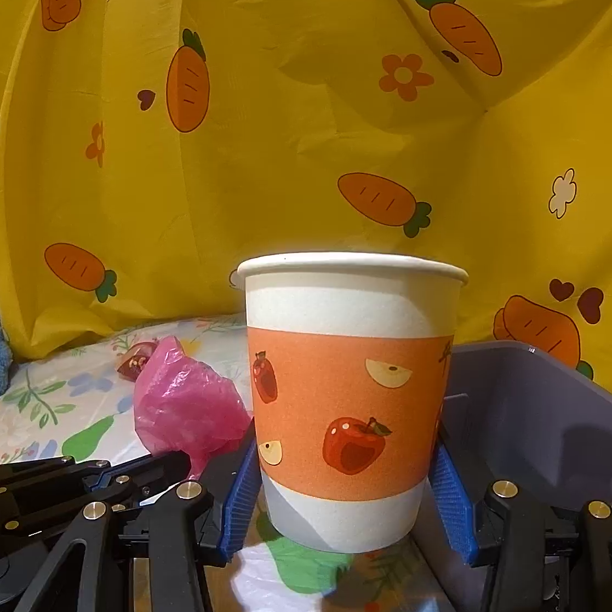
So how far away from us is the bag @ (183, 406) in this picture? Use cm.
15.2 cm
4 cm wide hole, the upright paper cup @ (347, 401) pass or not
No
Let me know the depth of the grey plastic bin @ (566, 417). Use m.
0.306 m
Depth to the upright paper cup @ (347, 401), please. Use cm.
7.7 cm
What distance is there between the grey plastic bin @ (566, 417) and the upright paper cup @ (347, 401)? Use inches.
13.4 in
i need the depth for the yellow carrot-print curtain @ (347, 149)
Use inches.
19.0 in
